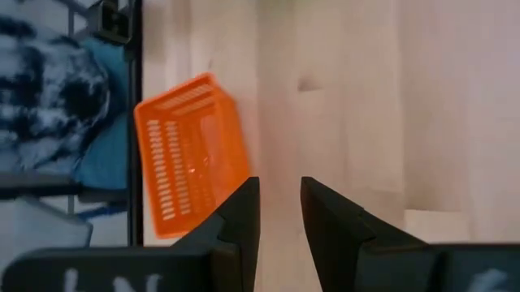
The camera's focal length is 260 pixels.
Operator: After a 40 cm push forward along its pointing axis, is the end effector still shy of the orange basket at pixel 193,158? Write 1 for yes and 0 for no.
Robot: 0
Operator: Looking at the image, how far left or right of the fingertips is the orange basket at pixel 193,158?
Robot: 9.6 cm left
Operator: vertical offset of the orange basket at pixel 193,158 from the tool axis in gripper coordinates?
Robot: 7.8 cm down
